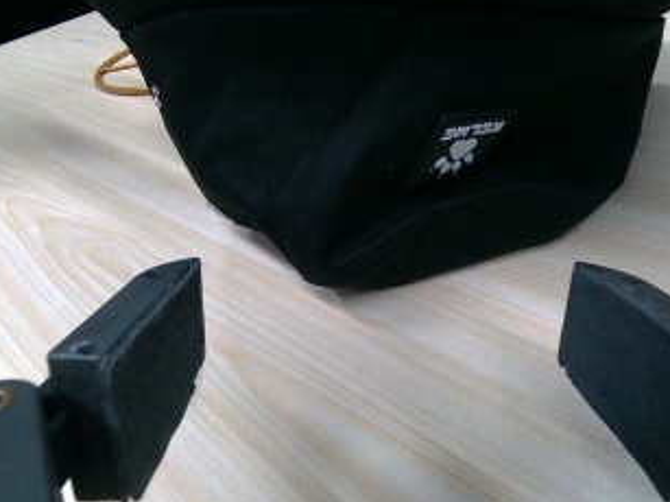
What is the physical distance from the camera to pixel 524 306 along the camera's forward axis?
161 mm

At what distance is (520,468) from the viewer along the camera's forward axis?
0.403ft

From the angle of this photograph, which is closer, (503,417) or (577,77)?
(503,417)

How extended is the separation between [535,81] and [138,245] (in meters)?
0.179

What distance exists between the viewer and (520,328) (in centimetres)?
15.5

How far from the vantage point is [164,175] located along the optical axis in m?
0.267

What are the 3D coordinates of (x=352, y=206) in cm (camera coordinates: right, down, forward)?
(0.5, -1.4, 14.9)

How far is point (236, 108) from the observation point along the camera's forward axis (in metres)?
0.146

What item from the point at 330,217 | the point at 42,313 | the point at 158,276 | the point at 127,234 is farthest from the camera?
the point at 127,234

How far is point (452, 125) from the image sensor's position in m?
0.145

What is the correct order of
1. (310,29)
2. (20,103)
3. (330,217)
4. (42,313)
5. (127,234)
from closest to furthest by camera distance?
(310,29), (330,217), (42,313), (127,234), (20,103)

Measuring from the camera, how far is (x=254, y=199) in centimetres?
16.1

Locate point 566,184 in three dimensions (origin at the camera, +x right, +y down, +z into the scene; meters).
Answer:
(0.092, -0.027, 0.188)

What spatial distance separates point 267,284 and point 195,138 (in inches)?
2.48

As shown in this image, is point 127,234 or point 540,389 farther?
point 127,234

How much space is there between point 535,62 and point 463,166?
0.039 m

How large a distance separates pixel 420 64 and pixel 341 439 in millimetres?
109

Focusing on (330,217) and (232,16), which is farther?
(330,217)

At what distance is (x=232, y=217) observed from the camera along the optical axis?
184 millimetres

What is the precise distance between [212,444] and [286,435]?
0.023 metres

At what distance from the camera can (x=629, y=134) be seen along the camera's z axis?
7.74 inches

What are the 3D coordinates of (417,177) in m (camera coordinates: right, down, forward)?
(0.027, -0.024, 0.156)
